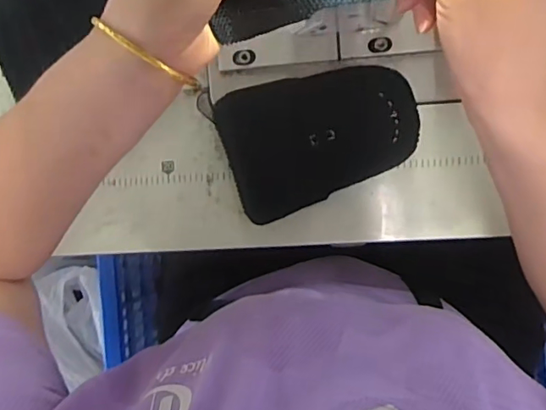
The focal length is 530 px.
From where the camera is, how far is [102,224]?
0.467 metres

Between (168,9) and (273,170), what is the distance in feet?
0.680

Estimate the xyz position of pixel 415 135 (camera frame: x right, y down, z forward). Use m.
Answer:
(0.116, -0.057, 0.429)

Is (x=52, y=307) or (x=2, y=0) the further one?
(x=52, y=307)

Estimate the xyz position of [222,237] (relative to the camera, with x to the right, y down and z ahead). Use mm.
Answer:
(-44, 28, 460)

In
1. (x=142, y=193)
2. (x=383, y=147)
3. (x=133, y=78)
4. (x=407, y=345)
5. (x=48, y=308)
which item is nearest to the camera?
(x=133, y=78)

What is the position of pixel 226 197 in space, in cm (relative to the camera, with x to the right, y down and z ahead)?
(-4.1, -0.6, 46.1)

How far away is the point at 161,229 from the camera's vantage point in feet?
1.536

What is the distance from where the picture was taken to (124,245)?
46.8 cm

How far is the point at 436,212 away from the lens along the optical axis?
44.5 centimetres

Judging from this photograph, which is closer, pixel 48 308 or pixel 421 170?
pixel 421 170

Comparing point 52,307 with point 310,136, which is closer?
point 310,136

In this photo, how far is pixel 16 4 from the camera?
0.431m

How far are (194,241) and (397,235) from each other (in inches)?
6.93

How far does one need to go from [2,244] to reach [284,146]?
218 millimetres

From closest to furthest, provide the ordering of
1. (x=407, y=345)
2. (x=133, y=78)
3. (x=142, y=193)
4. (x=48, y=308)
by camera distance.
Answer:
(x=133, y=78)
(x=407, y=345)
(x=142, y=193)
(x=48, y=308)

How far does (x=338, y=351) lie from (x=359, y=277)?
234mm

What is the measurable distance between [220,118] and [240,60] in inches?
2.03

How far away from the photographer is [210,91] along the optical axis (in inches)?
18.05

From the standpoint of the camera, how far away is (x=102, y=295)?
63.2 cm

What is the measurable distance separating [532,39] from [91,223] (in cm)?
37.0

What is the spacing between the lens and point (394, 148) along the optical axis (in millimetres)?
421

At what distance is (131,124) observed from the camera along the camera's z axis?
0.288m
